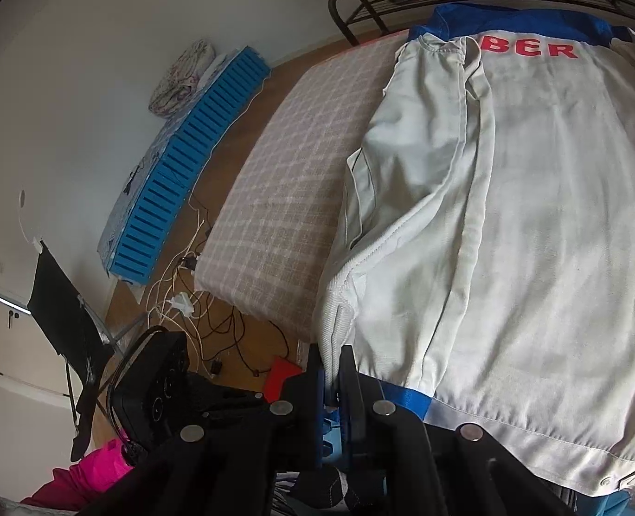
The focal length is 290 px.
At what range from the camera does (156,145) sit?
172.7 centimetres

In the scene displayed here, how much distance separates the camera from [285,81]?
143.5 centimetres

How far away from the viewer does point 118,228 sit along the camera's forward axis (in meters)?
1.409

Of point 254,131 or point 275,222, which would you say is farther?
point 254,131

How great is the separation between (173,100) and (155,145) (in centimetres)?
37.9

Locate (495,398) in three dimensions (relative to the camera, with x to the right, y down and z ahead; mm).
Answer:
(126, 98, 154)

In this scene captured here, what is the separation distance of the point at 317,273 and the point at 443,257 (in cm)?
14.6

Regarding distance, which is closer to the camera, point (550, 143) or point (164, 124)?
point (550, 143)

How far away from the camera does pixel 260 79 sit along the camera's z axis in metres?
1.696

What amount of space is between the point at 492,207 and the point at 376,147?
0.134 m

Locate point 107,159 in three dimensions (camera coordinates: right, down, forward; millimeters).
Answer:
(-1700, -824, 1750)

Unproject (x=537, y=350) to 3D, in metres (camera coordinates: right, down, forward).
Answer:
(0.154, 0.062, 0.148)

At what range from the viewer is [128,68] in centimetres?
150.9

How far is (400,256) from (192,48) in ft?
7.389

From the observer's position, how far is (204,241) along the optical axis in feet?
3.856

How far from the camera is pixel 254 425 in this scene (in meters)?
0.078

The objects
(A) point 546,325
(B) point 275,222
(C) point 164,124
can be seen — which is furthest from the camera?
(C) point 164,124

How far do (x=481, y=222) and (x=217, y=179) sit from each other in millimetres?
1376

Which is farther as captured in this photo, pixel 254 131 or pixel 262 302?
pixel 254 131

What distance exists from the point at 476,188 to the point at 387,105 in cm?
16.0

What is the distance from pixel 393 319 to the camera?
21.5cm

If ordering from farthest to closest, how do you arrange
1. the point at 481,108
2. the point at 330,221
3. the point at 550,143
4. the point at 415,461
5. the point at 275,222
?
the point at 275,222, the point at 330,221, the point at 481,108, the point at 550,143, the point at 415,461

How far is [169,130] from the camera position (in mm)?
1641
